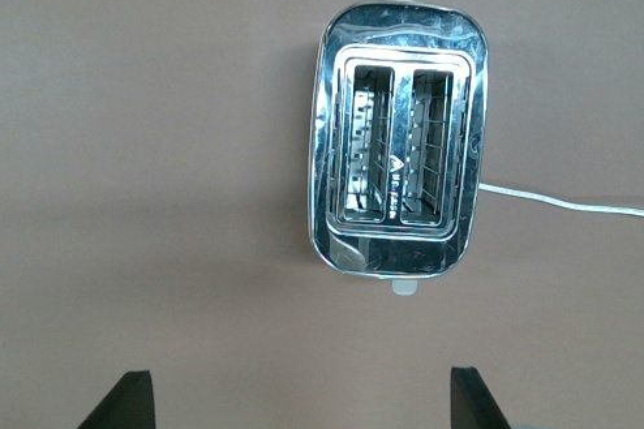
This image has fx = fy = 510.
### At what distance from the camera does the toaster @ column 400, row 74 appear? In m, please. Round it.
0.44 metres

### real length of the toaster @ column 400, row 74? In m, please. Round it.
0.25 metres

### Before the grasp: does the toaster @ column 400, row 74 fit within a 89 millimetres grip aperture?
no

